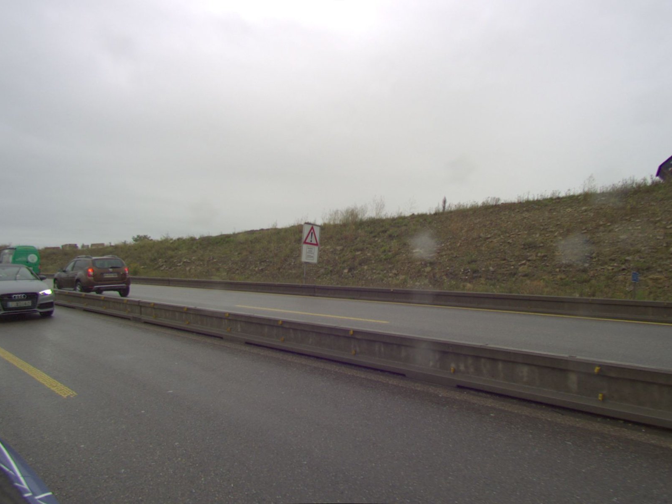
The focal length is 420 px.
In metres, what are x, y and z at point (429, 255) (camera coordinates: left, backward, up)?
(-5.23, -23.46, -0.18)

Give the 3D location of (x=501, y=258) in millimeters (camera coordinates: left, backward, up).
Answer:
(-8058, -20298, -328)

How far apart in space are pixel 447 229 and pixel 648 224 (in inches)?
403

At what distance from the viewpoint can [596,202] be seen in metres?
22.2

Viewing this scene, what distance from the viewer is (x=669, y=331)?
940cm

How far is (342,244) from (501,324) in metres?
20.4

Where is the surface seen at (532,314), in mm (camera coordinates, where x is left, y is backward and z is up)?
(-5179, -10966, -1597)

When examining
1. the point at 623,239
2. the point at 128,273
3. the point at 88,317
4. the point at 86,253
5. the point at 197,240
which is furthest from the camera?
the point at 86,253

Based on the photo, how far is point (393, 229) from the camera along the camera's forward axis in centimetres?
2856

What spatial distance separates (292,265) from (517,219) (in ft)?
48.2

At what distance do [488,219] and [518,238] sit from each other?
3.66 metres

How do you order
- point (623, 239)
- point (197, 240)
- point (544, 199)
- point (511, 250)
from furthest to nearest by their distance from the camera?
1. point (197, 240)
2. point (544, 199)
3. point (511, 250)
4. point (623, 239)

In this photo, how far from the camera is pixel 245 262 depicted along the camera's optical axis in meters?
33.4

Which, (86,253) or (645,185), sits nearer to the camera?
(645,185)

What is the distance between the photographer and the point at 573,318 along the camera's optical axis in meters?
10.3

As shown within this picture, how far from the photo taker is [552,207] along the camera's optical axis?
23.5 metres

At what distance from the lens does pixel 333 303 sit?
565 inches

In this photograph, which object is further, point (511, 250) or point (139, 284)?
point (511, 250)

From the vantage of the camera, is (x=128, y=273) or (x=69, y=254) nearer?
(x=128, y=273)

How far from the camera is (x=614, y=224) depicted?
63.4ft

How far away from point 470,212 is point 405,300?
1465cm

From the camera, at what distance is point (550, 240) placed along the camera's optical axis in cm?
1994

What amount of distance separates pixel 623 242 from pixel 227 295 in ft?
56.3
